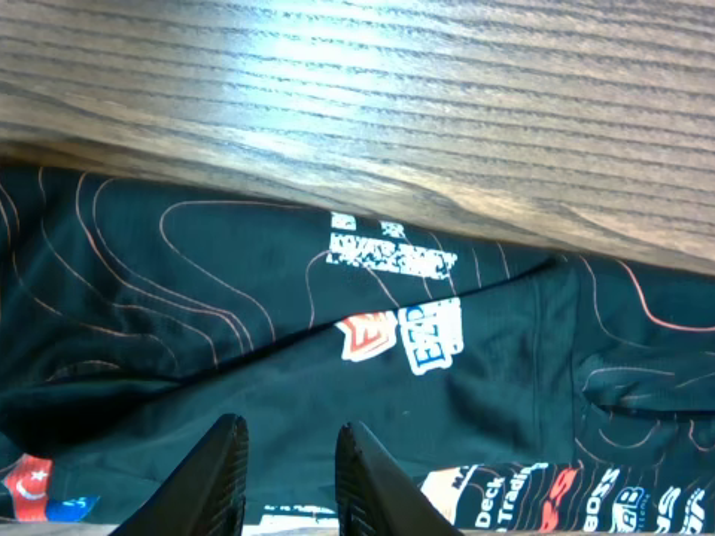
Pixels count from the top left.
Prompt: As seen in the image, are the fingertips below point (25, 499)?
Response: No.

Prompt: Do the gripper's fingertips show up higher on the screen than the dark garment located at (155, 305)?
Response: No.

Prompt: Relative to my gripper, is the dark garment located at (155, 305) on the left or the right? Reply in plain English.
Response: From what I can see, left.

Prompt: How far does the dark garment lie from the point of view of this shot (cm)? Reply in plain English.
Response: The camera is 17.4 cm from the dark garment.

